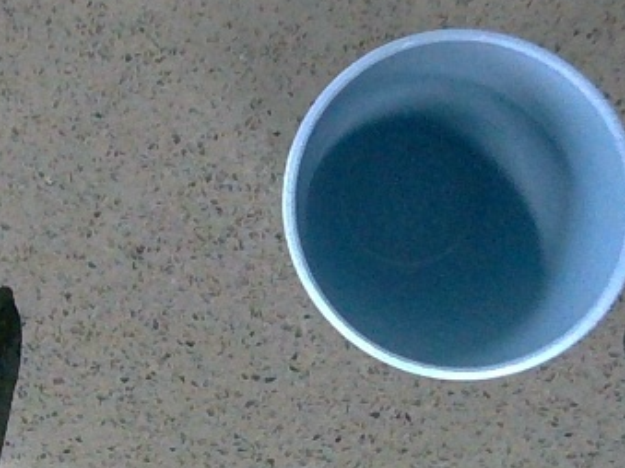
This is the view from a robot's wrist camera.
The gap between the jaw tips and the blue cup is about 17.4 cm.
